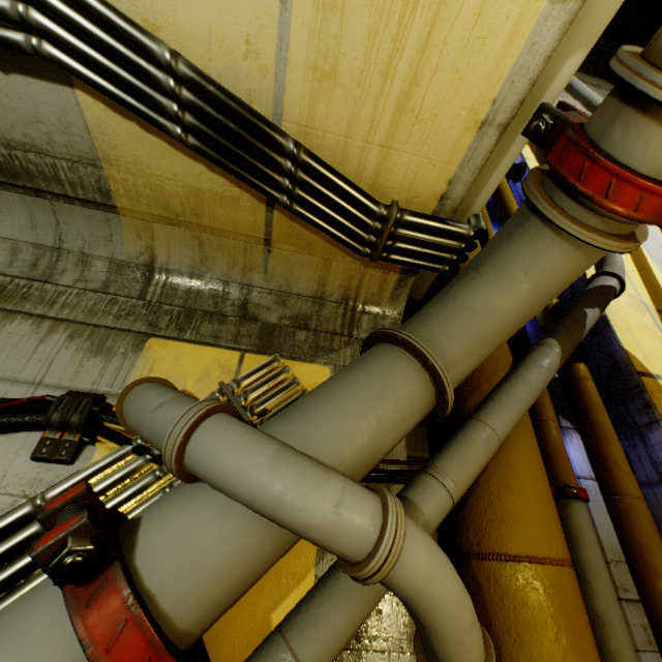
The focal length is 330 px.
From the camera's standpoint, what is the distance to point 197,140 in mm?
1797

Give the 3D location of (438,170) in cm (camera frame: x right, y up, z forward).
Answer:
(63, 94, 194)

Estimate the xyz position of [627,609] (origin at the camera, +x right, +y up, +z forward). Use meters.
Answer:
(2.16, -2.04, 2.42)

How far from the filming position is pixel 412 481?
1834 millimetres

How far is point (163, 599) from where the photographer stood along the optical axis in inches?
41.5

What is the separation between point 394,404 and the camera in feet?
5.32

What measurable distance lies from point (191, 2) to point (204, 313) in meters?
1.73

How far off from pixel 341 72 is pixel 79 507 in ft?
6.87

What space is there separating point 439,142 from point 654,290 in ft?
13.5

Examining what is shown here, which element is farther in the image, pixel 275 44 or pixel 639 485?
pixel 639 485

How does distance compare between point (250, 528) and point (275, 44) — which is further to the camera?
point (275, 44)

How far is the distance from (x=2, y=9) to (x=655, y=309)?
582cm

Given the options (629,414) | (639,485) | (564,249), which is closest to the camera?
(564,249)

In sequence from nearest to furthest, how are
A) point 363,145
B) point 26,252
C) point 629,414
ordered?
1. point 363,145
2. point 26,252
3. point 629,414

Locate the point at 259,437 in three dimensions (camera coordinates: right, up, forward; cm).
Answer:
(-27, -40, 124)

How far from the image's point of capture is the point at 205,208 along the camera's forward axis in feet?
7.41

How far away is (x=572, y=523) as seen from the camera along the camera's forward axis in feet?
7.51

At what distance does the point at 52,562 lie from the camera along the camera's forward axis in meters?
0.92

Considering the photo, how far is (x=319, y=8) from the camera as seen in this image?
1.41m

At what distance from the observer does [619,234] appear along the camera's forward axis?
5.14ft

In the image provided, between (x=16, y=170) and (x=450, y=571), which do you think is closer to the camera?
(x=450, y=571)

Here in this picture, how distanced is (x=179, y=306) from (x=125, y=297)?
0.39 m

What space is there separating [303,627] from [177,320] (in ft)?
6.47
